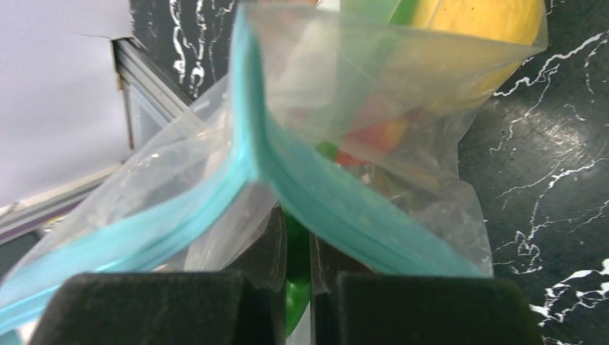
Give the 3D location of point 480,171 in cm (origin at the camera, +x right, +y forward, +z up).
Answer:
(12.9, 22.6, 0.3)

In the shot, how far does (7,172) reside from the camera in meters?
0.52

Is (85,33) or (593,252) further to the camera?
(85,33)

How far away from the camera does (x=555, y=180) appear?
7.80 inches

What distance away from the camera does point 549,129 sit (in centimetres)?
18.9

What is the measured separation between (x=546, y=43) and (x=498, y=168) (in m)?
0.08

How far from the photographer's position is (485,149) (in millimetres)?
218

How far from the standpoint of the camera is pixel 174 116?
0.49 meters

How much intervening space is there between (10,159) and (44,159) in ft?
0.15

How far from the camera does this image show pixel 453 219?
0.26 metres

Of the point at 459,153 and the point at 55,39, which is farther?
the point at 55,39

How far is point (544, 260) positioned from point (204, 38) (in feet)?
1.29

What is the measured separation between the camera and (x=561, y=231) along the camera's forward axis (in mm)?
208

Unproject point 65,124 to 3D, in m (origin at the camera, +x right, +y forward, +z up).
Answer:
(-0.419, 0.539, 0.089)

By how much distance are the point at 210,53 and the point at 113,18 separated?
0.23 m

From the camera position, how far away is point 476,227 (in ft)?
0.81

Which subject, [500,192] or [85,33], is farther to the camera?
[85,33]
